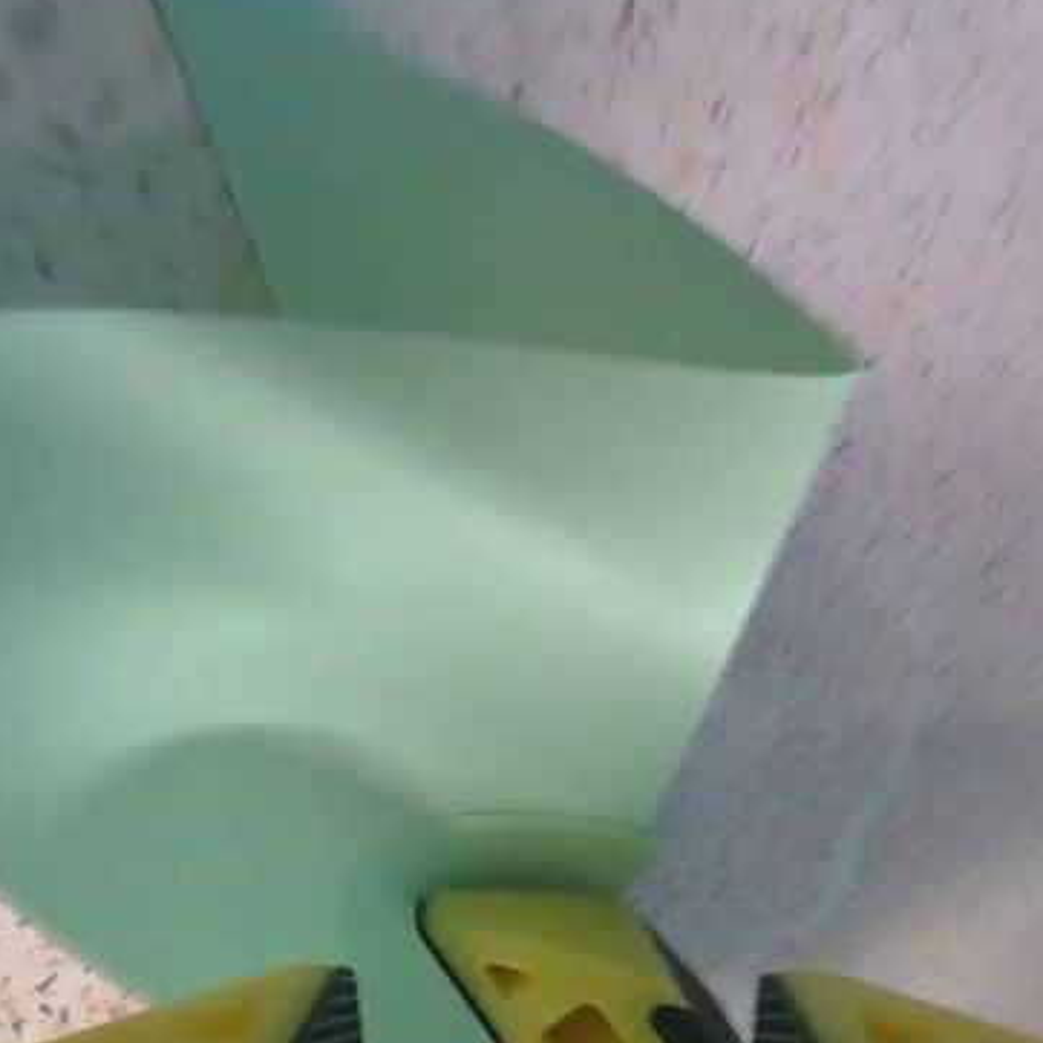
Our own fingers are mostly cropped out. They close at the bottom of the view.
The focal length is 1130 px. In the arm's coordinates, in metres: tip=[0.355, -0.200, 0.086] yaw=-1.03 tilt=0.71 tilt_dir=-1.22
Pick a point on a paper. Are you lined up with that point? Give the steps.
Paper: pixel (200, 609)
Where the gripper would land if lowered vertically: (175, 626)
Error right in the image ≈ 0.003 m
Error up in the image ≈ 0.002 m
Image right, in the arm's axes = (cos(yaw), sin(yaw)) = (cos(-1.03), sin(-1.03)) = (0.515, -0.857)
Image up, in the arm's axes = (-sin(yaw), cos(yaw)) = (0.857, 0.515)
Move = error right × image right + error up × image up = 0.003 × (0.515, -0.857) + 0.002 × (0.857, 0.515) = (0.003, -0.002) m
New position = tip + move = (0.355, -0.200) + (0.003, -0.002) = (0.358, -0.202) m
Length of the move = √(0.003² + (-0.002)²) = 0.004 m
Lined up (within 0.02 m)? 0.004 < 0.02, so yes
